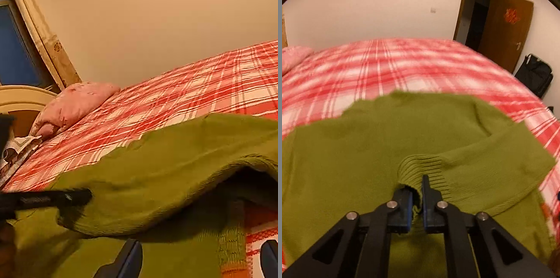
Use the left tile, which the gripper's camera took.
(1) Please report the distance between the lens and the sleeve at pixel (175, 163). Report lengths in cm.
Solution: About 27.8 centimetres from the camera.
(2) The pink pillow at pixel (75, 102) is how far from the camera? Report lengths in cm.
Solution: Its depth is about 131.0 centimetres.
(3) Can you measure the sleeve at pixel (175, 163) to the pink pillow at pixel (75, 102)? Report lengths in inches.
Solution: Roughly 44.7 inches in a straight line.
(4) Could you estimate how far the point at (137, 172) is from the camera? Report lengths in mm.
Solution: Estimated at 316 millimetres.
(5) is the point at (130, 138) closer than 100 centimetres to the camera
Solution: yep
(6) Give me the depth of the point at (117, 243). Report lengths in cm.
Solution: The point at (117, 243) sits about 20.7 centimetres away.
